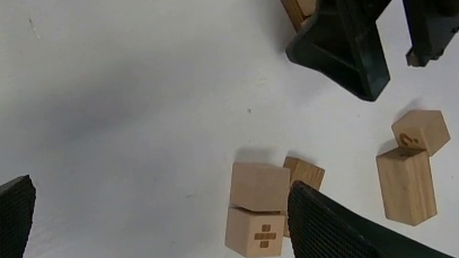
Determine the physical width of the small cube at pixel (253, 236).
approx. 1.5 inches

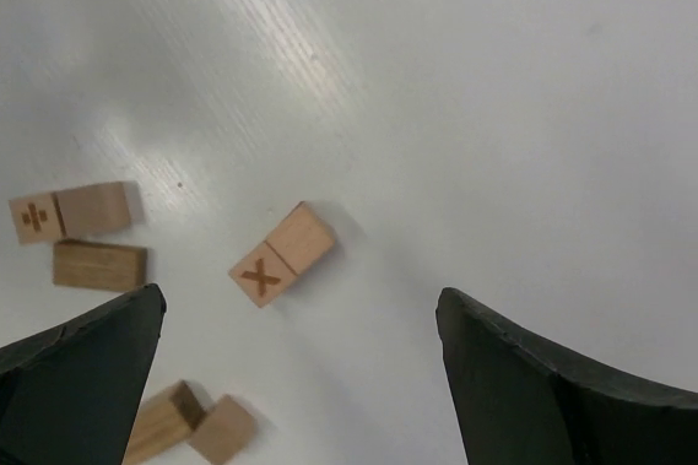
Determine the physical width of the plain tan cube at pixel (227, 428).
approx. 1.5 inches

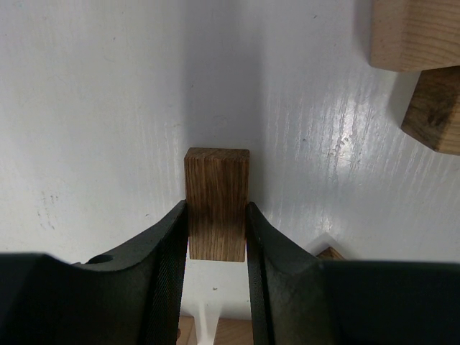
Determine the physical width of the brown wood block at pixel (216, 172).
approx. 1.1 inches

